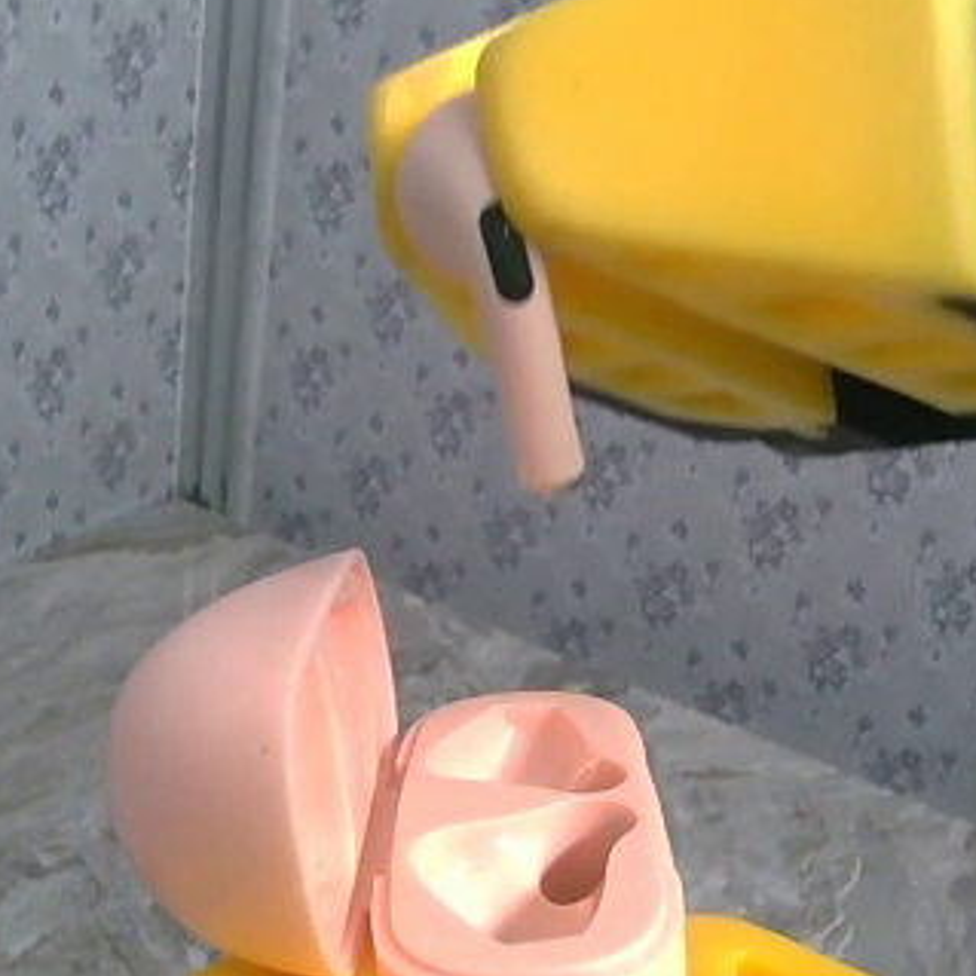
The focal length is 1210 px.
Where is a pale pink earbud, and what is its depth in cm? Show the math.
Position in the image: (457, 224)
Edges: (422, 124), (572, 483)
Apparent size = √((572 - 422)² + (483 - 124)²) = 389 px
Physical size ≈ 3.1 cm
Distance = focal length × physical size / apparent size = 1210 × 3.1 / 389 = 9.6 cm
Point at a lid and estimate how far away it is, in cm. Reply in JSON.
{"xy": [252, 729], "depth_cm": 7.2}
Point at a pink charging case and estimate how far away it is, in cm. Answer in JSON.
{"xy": [484, 852], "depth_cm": 8.2}
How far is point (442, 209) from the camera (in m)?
0.095
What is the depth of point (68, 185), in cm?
72.3
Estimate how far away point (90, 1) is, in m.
0.693
